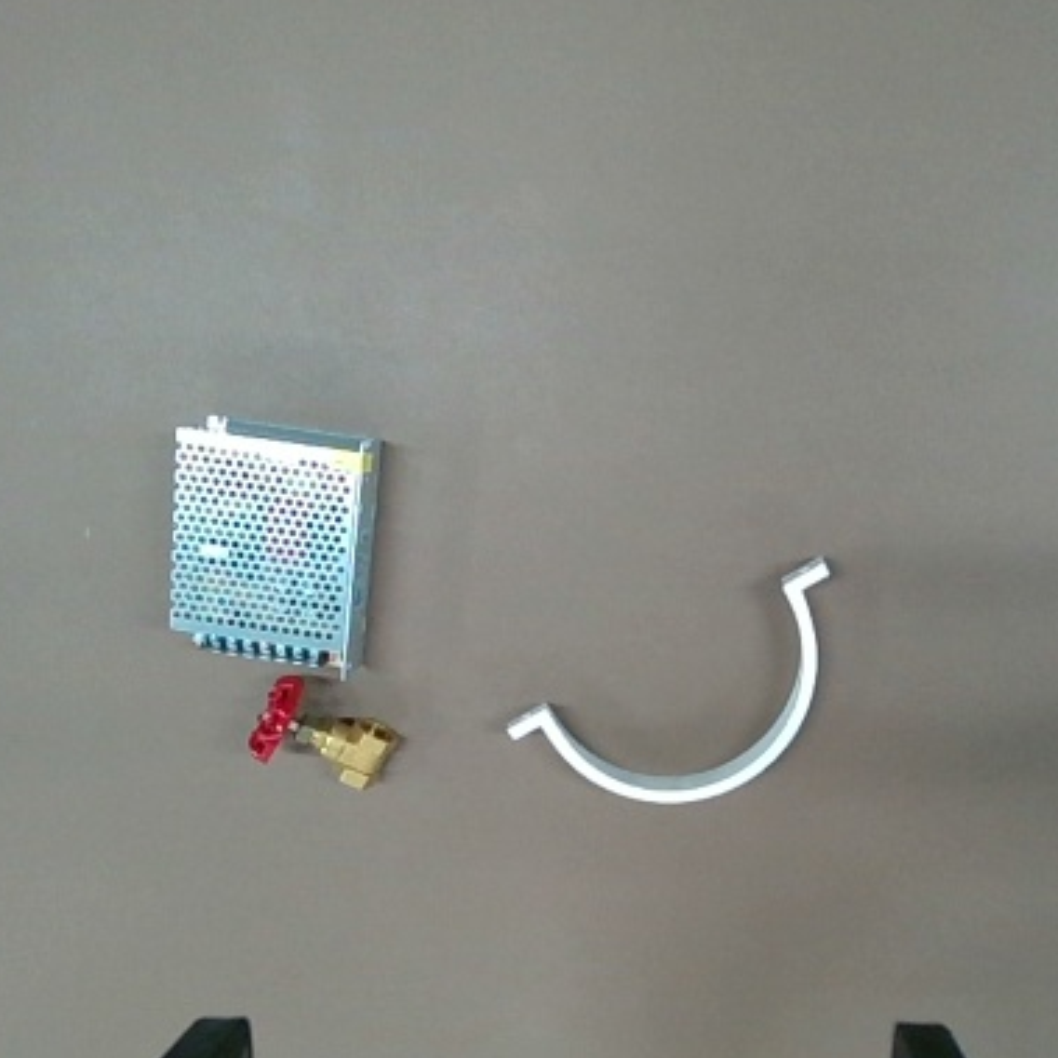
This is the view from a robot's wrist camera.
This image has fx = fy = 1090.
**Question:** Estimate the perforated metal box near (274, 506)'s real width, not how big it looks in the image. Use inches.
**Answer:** Somewhere near 4.1 in.

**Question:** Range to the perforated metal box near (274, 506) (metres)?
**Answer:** Approximately 0.570 m.

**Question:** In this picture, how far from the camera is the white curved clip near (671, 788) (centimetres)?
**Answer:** Roughly 61.7 cm.

